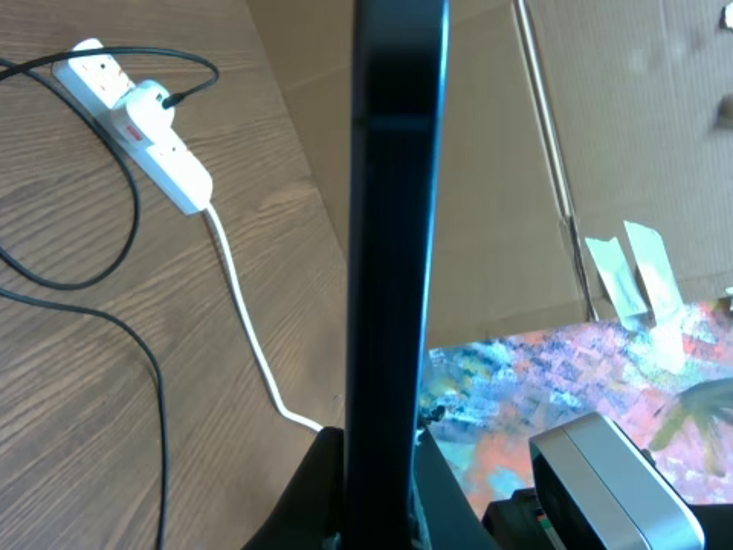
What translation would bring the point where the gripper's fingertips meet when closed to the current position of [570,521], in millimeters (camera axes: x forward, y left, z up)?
(53, -64, -40)

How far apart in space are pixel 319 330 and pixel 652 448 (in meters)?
0.799

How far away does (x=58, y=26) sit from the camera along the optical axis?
47.7 cm

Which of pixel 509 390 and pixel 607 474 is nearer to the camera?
pixel 607 474

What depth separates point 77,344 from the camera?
41.8cm

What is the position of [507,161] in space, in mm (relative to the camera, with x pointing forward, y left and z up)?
(911, -257, 208)

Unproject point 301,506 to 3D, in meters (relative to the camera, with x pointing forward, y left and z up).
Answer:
(0.062, 0.008, -0.029)

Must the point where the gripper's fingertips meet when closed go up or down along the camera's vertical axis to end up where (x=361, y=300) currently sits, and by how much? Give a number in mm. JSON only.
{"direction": "up", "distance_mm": 31}

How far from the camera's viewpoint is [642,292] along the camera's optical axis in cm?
95.7

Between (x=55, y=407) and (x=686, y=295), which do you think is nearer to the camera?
(x=55, y=407)

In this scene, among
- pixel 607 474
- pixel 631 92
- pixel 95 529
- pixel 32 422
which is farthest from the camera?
pixel 631 92

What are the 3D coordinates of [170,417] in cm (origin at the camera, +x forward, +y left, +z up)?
(49.6, 19.9, -14.5)

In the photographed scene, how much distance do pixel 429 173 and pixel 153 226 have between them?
1.772ft

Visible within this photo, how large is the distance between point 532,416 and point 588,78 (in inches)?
27.98

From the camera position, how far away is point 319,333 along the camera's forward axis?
2.793ft

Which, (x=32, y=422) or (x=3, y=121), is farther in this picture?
(x=3, y=121)

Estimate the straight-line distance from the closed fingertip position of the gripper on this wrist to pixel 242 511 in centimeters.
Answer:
54.5

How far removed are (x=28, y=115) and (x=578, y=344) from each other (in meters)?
0.995

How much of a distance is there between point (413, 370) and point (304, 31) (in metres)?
0.955

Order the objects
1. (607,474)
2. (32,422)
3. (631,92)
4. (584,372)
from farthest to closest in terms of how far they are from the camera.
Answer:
(584,372) → (631,92) → (32,422) → (607,474)

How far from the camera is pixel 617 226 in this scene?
919mm

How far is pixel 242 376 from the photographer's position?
2.043 feet

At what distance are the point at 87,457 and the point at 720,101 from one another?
1.002 m

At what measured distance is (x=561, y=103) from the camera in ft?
2.812

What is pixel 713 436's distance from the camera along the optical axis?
105.4 centimetres

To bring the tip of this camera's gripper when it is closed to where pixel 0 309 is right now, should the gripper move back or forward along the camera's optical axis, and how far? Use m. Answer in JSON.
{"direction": "forward", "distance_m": 0.270}

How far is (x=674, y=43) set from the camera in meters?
0.794
